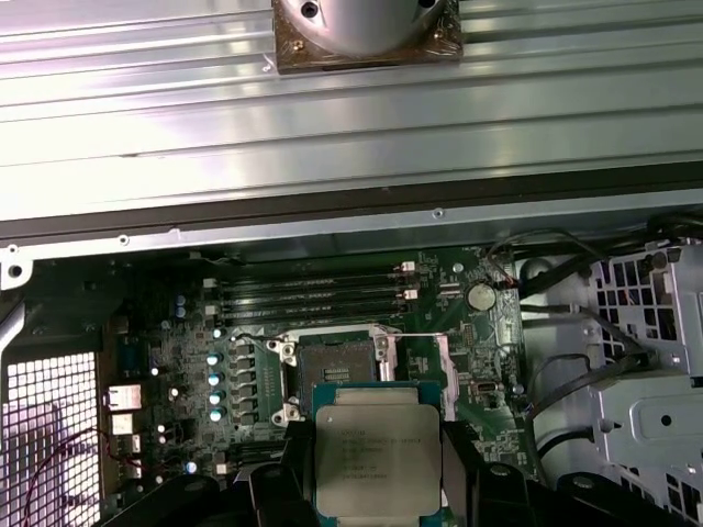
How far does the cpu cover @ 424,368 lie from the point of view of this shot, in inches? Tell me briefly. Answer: The range from the camera to the cpu cover @ 424,368 is 12.9 in.
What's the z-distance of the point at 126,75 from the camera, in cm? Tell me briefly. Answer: The point at 126,75 is at a depth of 36.8 cm.
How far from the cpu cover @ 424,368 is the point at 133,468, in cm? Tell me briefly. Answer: The estimated distance from the cpu cover @ 424,368 to the point at 133,468 is 22.4 cm.
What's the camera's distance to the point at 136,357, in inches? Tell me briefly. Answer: The point at 136,357 appears at a camera distance of 12.9 in.
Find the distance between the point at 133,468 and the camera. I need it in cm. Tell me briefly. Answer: From the lens, the point at 133,468 is about 31.1 cm away.
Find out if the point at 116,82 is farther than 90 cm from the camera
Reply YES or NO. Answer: NO
